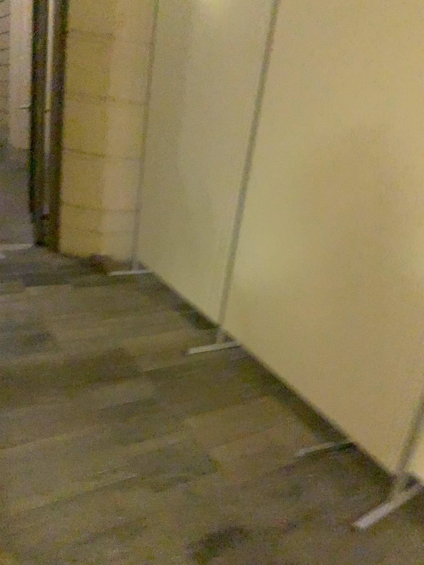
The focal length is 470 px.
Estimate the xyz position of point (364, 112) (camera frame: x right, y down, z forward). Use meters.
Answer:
(0.56, -0.60, 1.72)

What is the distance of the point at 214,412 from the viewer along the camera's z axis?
82.8 inches

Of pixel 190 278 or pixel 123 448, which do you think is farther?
pixel 190 278

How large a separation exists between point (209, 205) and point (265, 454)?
1.39 m

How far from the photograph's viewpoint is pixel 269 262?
2250 millimetres

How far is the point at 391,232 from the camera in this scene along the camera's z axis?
1647 mm

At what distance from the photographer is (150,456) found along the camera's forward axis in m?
1.78

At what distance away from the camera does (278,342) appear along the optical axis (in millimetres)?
2221

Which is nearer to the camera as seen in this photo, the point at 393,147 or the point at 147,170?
the point at 393,147

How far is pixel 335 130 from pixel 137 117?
203cm

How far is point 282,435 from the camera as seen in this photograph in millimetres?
2020

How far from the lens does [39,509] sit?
1489 millimetres

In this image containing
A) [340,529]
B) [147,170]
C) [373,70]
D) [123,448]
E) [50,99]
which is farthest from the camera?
[50,99]

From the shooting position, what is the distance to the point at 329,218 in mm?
1902

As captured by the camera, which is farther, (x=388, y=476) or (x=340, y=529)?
(x=388, y=476)

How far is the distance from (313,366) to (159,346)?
0.94 meters

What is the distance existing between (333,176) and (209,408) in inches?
45.0

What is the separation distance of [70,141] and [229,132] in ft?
5.22

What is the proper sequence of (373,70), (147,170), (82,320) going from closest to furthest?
(373,70) → (82,320) → (147,170)

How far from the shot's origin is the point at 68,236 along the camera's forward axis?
12.4ft

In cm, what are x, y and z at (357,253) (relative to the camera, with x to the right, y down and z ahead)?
(56, -9, 178)

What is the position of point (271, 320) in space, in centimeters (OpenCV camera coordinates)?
(29, 21, 226)

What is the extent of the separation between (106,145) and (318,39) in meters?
2.04
